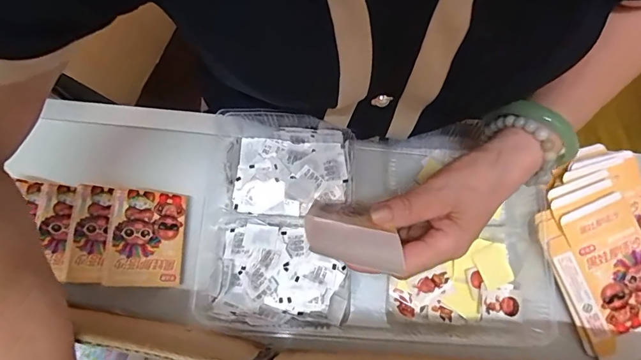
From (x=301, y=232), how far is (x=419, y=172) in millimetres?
140

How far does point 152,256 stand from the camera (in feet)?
1.26

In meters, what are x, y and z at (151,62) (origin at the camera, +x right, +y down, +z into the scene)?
(-0.206, -0.144, 0.496)

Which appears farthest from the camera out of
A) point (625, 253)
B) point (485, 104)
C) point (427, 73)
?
point (625, 253)

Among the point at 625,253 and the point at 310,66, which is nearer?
the point at 310,66

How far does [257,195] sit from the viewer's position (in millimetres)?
422

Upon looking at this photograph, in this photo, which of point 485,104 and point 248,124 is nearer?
point 485,104

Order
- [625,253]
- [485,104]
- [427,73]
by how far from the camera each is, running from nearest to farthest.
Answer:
[427,73], [485,104], [625,253]

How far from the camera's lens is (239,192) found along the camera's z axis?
0.42 metres

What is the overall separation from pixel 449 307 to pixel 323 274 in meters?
0.13

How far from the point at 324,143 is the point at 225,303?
187mm

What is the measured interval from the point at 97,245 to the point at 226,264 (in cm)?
12.0

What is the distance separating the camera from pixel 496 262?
396mm

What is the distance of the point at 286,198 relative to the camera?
0.42 meters

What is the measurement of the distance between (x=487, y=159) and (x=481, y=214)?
0.134ft

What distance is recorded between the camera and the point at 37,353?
0.762ft

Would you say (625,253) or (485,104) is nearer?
(485,104)

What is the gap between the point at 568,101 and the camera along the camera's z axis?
32.5 centimetres

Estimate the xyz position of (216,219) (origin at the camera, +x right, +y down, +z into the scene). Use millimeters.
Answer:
(-106, 40, 412)

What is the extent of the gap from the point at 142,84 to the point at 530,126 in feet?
1.42

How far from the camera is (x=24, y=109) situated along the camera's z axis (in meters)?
0.24

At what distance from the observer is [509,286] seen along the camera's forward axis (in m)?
0.39

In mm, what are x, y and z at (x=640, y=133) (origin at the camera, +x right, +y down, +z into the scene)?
(527, -77, 669)
